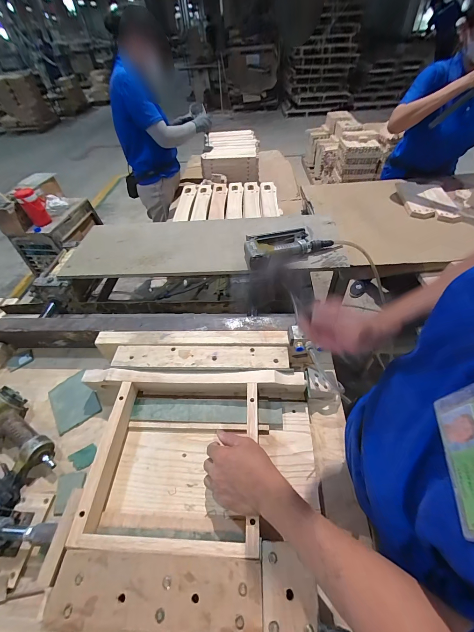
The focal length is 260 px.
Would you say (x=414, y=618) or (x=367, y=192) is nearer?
(x=414, y=618)

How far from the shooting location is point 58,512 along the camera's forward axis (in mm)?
475

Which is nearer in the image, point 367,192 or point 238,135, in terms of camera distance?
point 367,192

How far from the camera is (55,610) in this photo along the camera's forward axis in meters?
0.349

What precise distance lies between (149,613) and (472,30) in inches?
68.41

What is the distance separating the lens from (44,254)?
170.5 centimetres

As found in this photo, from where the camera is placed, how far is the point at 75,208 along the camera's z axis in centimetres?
177.9

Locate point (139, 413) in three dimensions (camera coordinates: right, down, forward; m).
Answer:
(-0.208, 0.209, 0.563)

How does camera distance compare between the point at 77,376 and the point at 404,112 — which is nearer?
the point at 77,376

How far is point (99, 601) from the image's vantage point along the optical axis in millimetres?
350

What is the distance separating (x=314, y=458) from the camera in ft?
1.677

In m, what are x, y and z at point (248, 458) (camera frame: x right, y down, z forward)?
(0.018, 0.224, 0.415)

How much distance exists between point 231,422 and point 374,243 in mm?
921

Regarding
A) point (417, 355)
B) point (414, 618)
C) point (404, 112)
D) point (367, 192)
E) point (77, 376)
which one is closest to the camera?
point (414, 618)

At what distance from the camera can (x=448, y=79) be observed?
1.041 m

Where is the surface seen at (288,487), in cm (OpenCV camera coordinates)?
(7.3, 24.4, 37.6)

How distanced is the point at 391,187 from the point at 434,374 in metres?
1.221

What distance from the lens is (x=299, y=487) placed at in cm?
47.0

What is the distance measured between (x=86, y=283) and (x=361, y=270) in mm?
882

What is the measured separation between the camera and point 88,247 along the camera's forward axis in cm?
83.3

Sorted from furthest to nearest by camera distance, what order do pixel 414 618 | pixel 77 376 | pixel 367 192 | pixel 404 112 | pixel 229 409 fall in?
pixel 367 192 > pixel 404 112 > pixel 77 376 > pixel 229 409 > pixel 414 618

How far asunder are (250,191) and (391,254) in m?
0.664

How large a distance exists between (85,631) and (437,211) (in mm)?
1436
